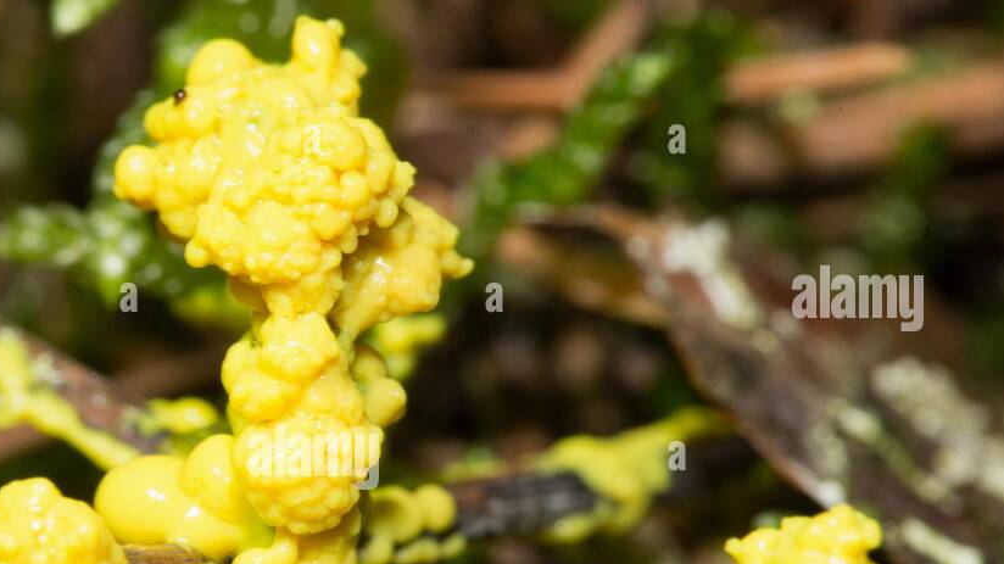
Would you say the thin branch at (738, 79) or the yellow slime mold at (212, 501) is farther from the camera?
thin branch
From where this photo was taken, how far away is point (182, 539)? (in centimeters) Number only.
5.8
